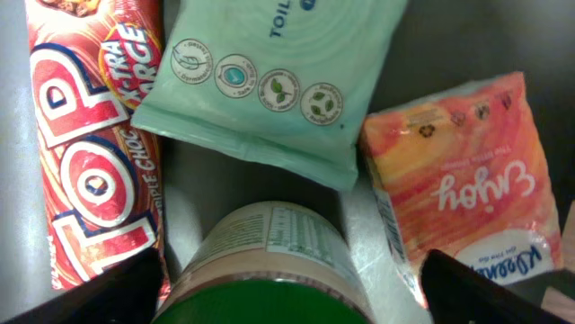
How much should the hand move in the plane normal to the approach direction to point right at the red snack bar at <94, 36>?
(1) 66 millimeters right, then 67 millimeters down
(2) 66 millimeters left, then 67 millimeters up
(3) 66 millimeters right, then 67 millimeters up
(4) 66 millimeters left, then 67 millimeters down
(2)
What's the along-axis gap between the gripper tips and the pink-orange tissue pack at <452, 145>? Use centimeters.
1.6 centimeters
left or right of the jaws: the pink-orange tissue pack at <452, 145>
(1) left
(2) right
(2)
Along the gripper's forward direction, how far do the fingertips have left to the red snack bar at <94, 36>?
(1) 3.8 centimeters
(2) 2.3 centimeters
(1)
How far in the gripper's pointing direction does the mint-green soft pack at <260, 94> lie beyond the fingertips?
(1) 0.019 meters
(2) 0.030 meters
(2)
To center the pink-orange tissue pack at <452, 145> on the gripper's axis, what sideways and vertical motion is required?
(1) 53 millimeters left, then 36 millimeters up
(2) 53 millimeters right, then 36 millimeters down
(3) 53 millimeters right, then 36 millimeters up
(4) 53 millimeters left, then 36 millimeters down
(3)
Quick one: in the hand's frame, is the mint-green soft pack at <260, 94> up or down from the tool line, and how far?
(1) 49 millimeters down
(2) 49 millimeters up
(2)
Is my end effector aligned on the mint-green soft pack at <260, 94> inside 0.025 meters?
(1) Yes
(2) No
(2)
